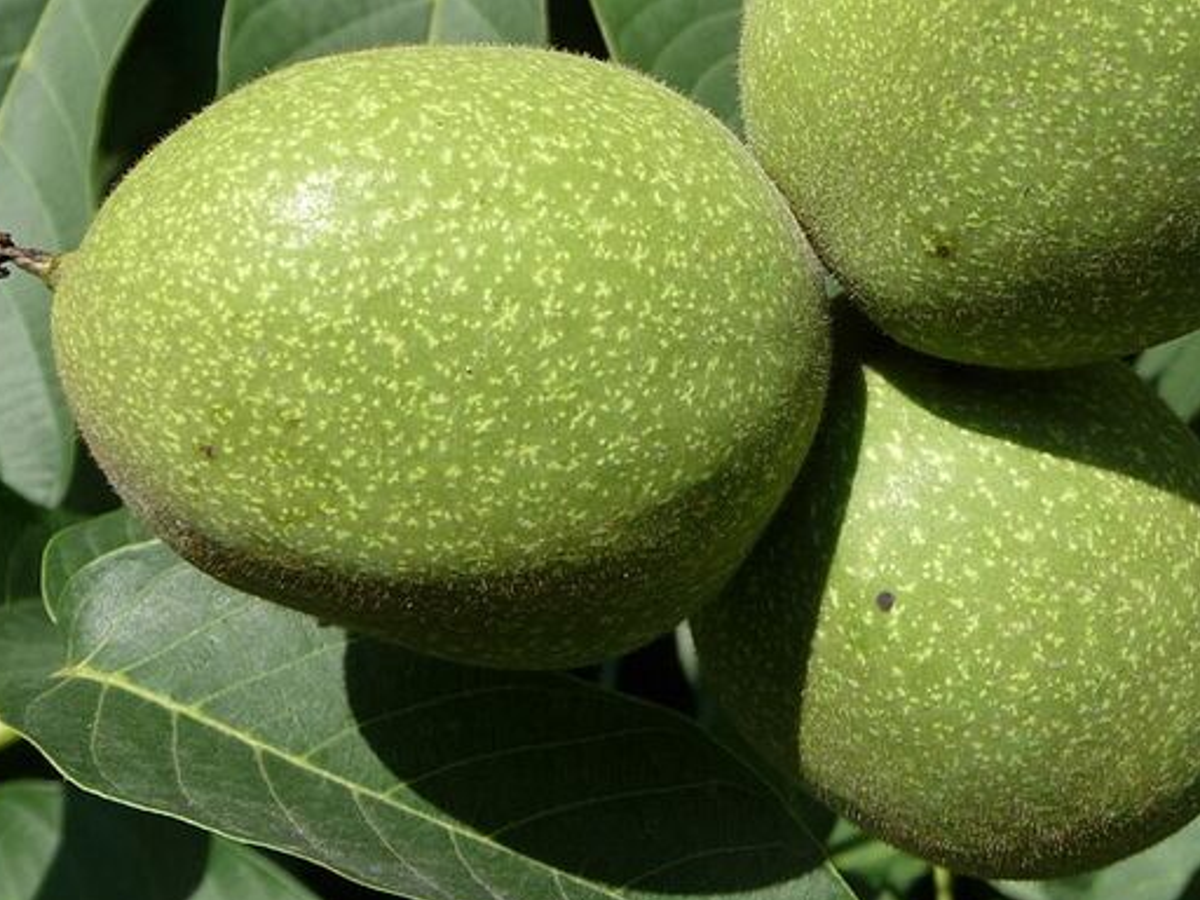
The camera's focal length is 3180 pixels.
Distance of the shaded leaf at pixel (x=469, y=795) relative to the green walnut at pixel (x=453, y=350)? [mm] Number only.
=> 37
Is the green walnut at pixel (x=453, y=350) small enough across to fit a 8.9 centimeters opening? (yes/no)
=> yes
